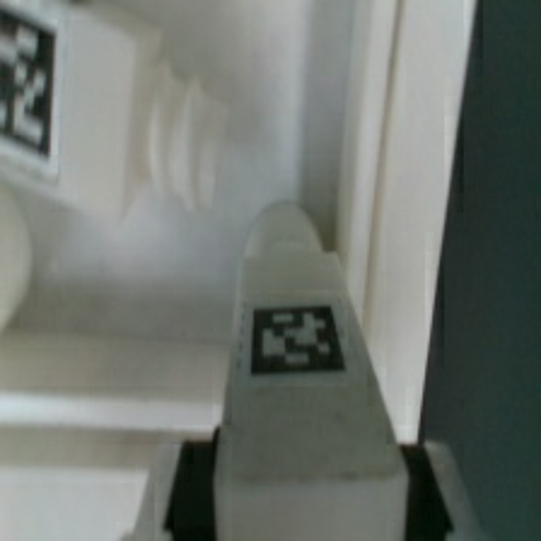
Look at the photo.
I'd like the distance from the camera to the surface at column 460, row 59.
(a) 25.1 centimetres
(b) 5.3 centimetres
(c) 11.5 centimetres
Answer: (c)
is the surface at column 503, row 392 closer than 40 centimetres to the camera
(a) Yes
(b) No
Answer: (a)
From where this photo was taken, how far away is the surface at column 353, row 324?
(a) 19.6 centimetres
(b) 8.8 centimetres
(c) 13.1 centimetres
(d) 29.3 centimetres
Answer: (b)
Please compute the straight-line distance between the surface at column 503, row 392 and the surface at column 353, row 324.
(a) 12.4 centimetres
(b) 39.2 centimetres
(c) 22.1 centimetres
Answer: (a)
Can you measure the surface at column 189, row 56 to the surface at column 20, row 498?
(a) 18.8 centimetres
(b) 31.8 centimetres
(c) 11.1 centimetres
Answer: (c)
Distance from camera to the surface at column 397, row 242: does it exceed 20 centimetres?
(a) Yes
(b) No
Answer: (b)
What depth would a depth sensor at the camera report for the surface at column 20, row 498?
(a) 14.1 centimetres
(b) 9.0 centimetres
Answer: (a)
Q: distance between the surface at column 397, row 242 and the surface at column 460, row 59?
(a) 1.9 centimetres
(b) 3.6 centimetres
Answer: (b)
